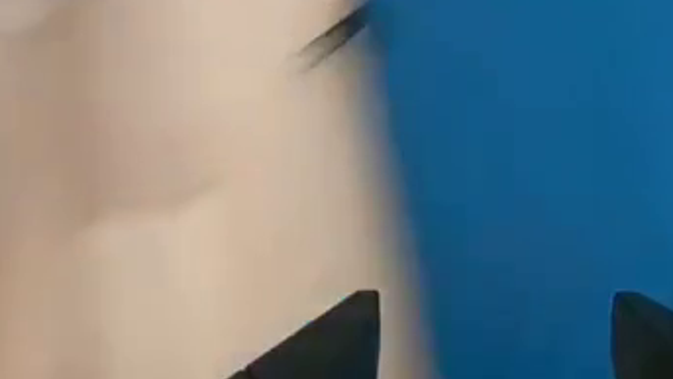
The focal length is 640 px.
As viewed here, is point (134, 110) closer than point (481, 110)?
No

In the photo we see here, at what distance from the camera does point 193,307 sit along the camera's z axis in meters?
0.222

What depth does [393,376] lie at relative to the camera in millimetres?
212

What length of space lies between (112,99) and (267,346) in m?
0.105

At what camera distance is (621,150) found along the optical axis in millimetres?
165

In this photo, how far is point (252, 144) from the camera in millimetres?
237

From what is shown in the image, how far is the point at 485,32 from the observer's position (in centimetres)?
19.1

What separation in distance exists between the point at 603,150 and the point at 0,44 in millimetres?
215

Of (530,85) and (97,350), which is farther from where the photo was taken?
(97,350)

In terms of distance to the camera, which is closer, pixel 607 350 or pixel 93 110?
pixel 607 350

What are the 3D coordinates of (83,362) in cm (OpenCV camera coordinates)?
(-8.0, 5.6, 21.9)

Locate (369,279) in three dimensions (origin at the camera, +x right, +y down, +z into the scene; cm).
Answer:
(1.2, 3.1, 22.1)

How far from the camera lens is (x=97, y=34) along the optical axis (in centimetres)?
25.2

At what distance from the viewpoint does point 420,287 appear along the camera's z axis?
178 mm

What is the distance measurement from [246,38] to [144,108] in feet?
0.148

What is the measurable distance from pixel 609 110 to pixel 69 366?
0.187 metres

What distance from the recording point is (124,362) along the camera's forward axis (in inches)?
8.60
